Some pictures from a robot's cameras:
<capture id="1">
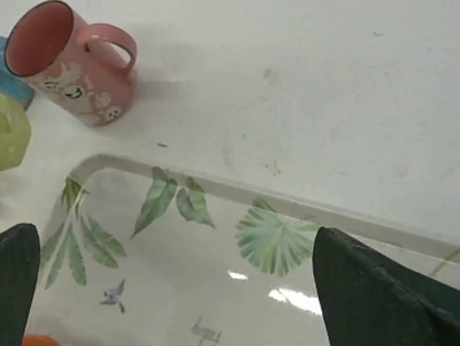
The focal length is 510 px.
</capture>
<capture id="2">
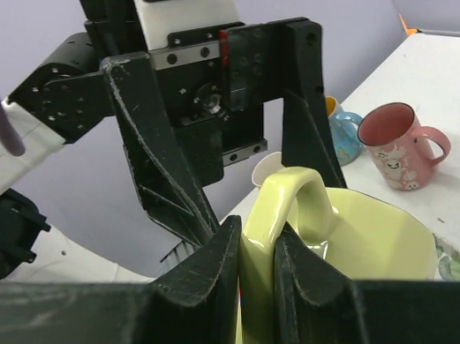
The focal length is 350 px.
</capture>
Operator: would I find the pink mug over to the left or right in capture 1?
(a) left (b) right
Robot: (a) left
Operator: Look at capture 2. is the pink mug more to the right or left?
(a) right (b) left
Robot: (a) right
